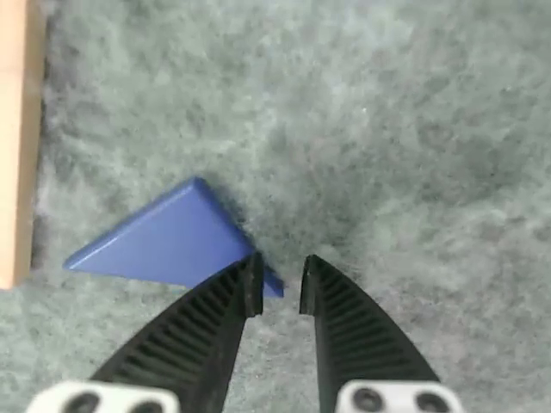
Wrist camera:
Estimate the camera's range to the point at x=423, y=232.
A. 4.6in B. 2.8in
A
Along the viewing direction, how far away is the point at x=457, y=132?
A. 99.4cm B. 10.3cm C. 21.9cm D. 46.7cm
B
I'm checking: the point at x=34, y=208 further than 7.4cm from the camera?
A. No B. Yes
B
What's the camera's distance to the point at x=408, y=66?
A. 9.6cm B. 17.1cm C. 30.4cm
A
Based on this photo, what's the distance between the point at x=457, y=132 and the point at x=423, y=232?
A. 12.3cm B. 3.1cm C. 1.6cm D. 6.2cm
B
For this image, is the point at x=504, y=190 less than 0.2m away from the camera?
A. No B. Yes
B
